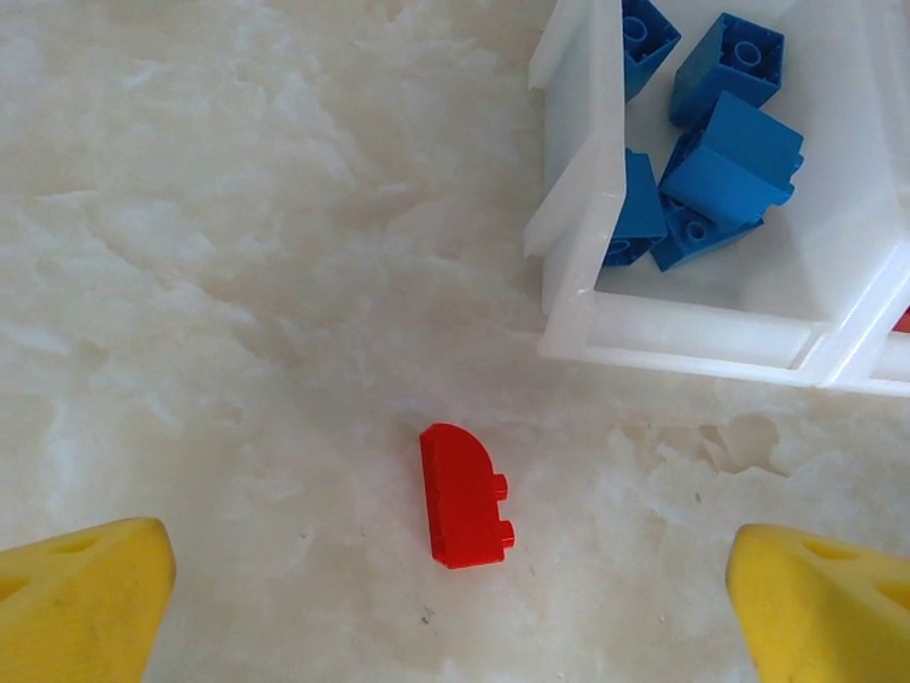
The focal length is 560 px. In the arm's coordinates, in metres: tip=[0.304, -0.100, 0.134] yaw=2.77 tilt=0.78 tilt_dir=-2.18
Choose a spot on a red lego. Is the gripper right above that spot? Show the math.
Red lego: at (469, 534)
Spot straight below the gripper: (373, 533)
Offset right in the image ≈ 0.027 m
Offset up in the image ≈ 0.001 m
Image right, in the arm's axes = (cos(yaw), sin(yaw)) = (cos(2.77), sin(2.77)) = (-0.932, 0.363)
Image up, in the arm's axes = (-sin(yaw), cos(yaw)) = (-0.363, -0.932)
Move = offset right × image right + offset up × image up = 0.027 × (-0.932, 0.363) + 0.001 × (-0.363, -0.932) = (-0.026, 0.009) m
New position = tip + move = (0.304, -0.100) + (-0.026, 0.009) = (0.278, -0.091) m
Distance to move = √((-0.026)² + 0.009²) = 0.028 m
Lined up (within 0.02 m)? 0.028 ≥ 0.02, so no
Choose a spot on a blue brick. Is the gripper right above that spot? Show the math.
Blue brick: at (737, 57)
Spot straight below the gripper: (373, 533)
Offset right in the image ≈ 0.147 m
Offset up in the image ≈ 0.203 m
Image right, in the arm's axes = (cos(yaw), sin(yaw)) = (cos(2.77), sin(2.77)) = (-0.932, 0.363)
Image up, in the arm's axes = (-sin(yaw), cos(yaw)) = (-0.363, -0.932)
Move = offset right × image right + offset up × image up = 0.147 × (-0.932, 0.363) + 0.203 × (-0.363, -0.932) = (-0.211, -0.136) m
New position = tip + move = (0.304, -0.100) + (-0.211, -0.136) = (0.093, -0.236) m
Distance to move = √((-0.211)² + (-0.136)²) = 0.251 m
Lined up (within 0.02 m)? 0.251 ≥ 0.02, so no
